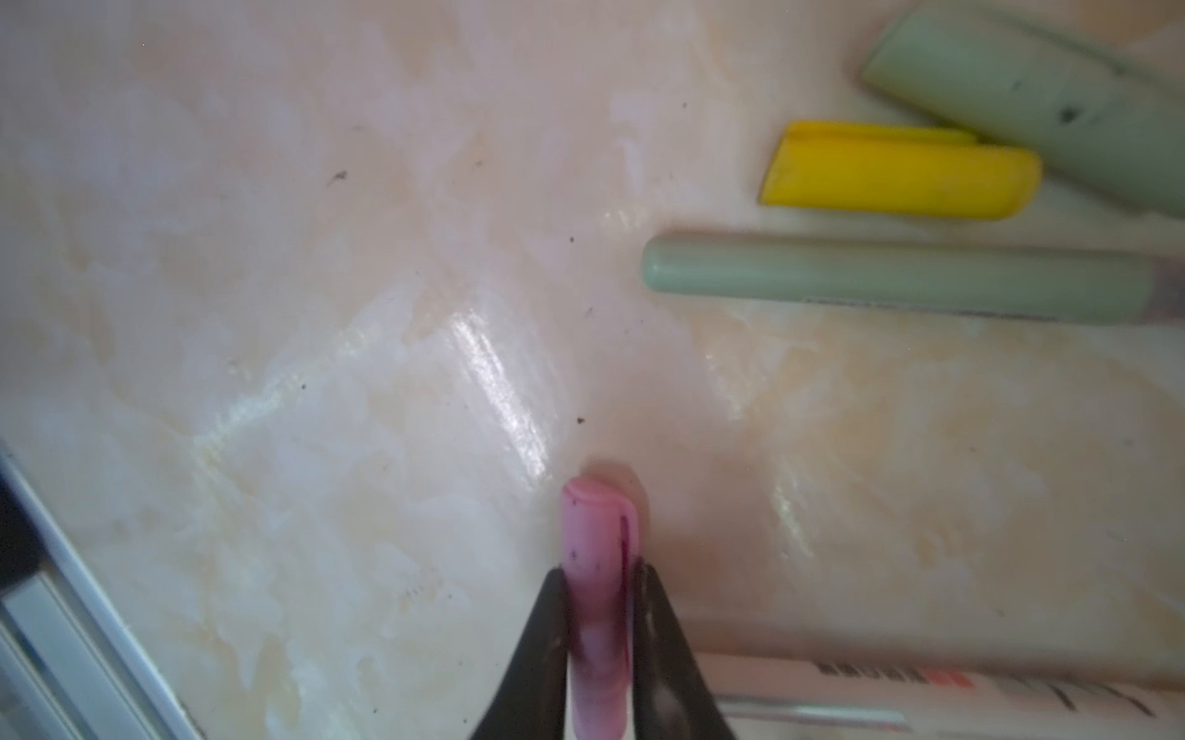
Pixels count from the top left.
Side to side, the width of the yellow cap is about 0.014 m.
Taking its longest dimension, the yellow cap measures about 0.042 m.
